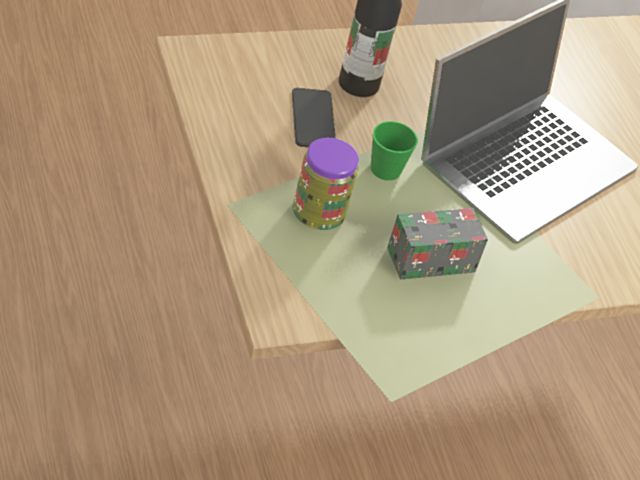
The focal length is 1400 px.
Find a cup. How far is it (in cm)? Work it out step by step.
Location: (391, 149)
Edges: (376, 175), (402, 123)
Size in pixels = √((402 − 376)² + (175 − 123)²) = 58 px
Actual size ≈ 9.7 cm
Distance = focal length × actual size ÷ size in pixels = 1400 × 9.7 ÷ 58 = 234.1 cm
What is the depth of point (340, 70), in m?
2.498
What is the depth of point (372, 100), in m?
2.490
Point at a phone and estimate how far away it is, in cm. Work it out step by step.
Location: (312, 115)
Edges: (293, 118), (333, 115)
Size in pixels = √((333 − 293)² + (118 − 115)²) = 40 px
Actual size ≈ 7.1 cm
Distance = focal length × actual size ÷ size in pixels = 1400 × 7.1 ÷ 40 = 248.5 cm
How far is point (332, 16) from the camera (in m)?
3.688
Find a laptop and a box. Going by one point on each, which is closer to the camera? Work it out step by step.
Laptop: at (515, 130), depth ≈ 248.3 cm
Box: at (436, 243), depth ≈ 216.3 cm
Comparison: 216.3 < 248.3
Closer: box
